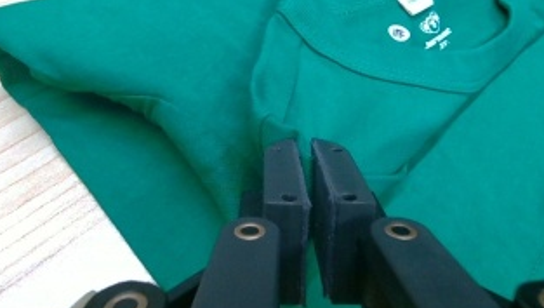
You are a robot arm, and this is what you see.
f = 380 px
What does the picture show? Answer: A dark two-fingered gripper is pinching the fabric of a green shirt.
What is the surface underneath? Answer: A pale, wood-grain surface
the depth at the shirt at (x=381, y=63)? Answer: 17.7 cm
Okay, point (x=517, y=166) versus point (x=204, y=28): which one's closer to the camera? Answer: point (x=204, y=28)
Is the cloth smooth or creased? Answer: It is creased, with several folds.
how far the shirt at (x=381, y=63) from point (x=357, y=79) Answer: 1.7 cm
